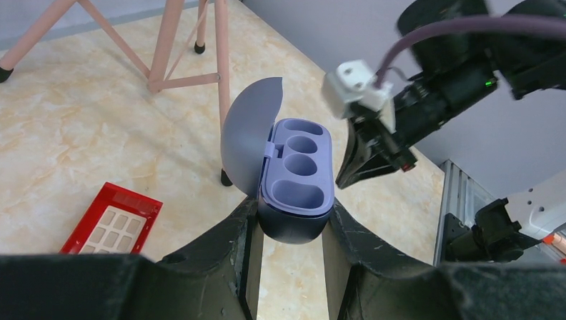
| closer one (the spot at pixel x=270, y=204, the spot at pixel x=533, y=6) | The spot at pixel x=270, y=204 |
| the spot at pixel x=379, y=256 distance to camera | 7.5 centimeters |
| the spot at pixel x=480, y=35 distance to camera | 27.3 centimeters |
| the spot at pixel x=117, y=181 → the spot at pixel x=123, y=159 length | 3.4 centimeters |
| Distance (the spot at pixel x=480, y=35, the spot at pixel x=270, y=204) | 28.1 centimeters |
